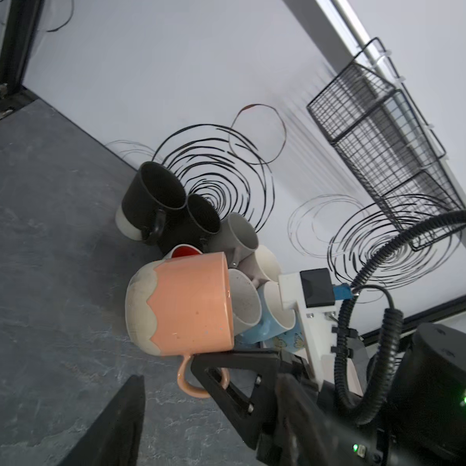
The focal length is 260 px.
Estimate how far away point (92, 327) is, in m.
0.327
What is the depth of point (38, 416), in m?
0.250
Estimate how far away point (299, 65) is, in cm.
46.2
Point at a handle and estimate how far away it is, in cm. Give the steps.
Position in the image: (158, 225)
Endpoints: (150, 244), (163, 210)
Size in pixels = √((163 - 150)² + (244 - 210)²) = 36 px
Physical size ≈ 5.1 cm
Distance = focal length × physical size / size in pixels = 260 × 5.1 / 36 = 36.8 cm
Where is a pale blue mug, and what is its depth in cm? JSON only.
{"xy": [277, 321], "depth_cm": 44.8}
